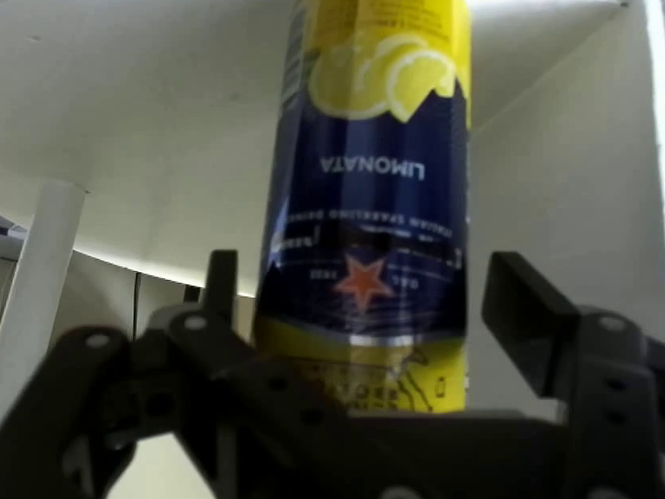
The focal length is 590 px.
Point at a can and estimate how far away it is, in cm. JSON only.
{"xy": [368, 157], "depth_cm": 14.9}
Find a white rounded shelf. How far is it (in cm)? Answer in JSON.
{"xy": [119, 102], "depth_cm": 28.2}
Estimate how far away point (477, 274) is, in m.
0.237
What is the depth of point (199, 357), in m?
0.108
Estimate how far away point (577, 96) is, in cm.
19.6
